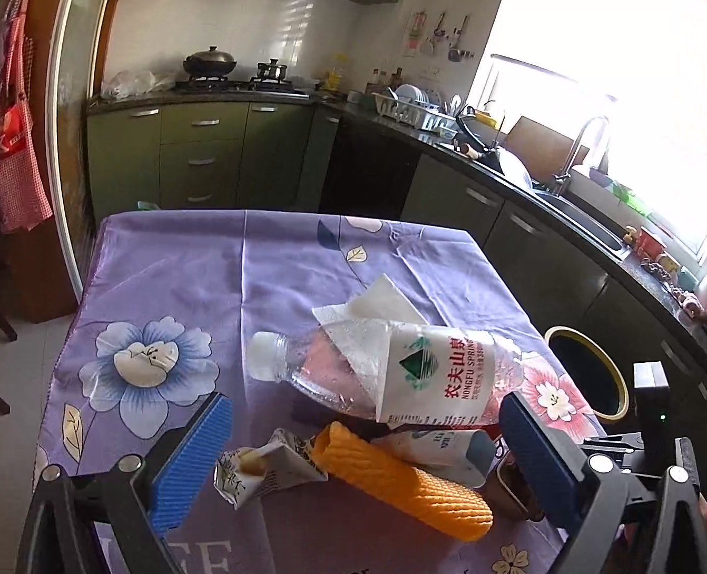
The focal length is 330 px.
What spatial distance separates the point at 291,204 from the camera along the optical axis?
6.709 ft

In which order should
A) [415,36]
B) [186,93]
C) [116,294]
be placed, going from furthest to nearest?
1. [415,36]
2. [186,93]
3. [116,294]

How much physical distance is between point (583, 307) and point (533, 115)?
3.682 feet

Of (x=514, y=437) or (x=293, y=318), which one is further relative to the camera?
(x=293, y=318)

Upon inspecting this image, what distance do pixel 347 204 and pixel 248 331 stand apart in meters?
1.380

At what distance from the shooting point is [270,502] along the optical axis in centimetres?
19.1

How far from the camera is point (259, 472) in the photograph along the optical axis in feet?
0.590

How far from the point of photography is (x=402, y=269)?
0.489 meters

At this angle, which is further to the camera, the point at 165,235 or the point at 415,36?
the point at 415,36

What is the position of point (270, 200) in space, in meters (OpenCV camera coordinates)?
(-0.518, -0.543, 1.933)

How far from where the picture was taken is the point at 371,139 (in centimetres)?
138.0

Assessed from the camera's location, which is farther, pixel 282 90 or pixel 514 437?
pixel 282 90

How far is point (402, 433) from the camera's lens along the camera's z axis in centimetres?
19.6

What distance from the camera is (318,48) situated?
188.8 centimetres

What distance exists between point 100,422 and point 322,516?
0.651 ft

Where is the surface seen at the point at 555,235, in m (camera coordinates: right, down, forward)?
(0.587, -0.159, 0.809)

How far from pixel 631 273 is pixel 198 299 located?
993mm

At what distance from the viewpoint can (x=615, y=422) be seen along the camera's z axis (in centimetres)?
38.8

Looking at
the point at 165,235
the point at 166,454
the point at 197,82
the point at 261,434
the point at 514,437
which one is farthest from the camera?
the point at 197,82

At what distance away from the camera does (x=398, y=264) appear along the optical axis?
0.498m

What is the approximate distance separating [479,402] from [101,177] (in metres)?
1.843

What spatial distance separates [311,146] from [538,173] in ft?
4.118

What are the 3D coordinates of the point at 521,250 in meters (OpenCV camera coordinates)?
(0.523, -0.121, 0.914)
